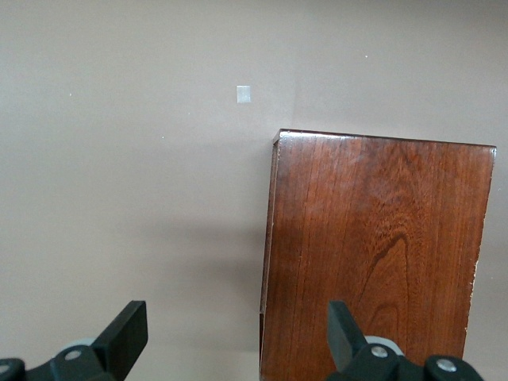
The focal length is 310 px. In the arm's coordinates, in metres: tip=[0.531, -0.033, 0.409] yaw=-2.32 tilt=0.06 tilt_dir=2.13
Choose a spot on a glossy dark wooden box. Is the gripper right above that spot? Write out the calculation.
Glossy dark wooden box: pixel (375, 226)
Where the gripper would land: (254, 195)
Gap right in the picture ≈ 0.149 m
Gap up in the picture ≈ -0.009 m
Picture right, in the arm's axes = (cos(yaw), sin(yaw)) = (cos(-2.32), sin(-2.32)) = (-0.681, -0.732)
Picture up, in the arm's axes = (-sin(yaw), cos(yaw)) = (0.732, -0.681)
Move = gap right * picture right + gap up * picture up = 0.149 * (-0.681, -0.732) + (-0.009) * (0.732, -0.681) = (-0.108, -0.103) m
Goal = tip + move = (0.531, -0.033) + (-0.108, -0.103) = (0.423, -0.136) m
Distance to move = sqrt((-0.108)^2 + (-0.103)^2) = 0.149 m
Lined up (within 0.02 m)? 0.149 >= 0.02, so no
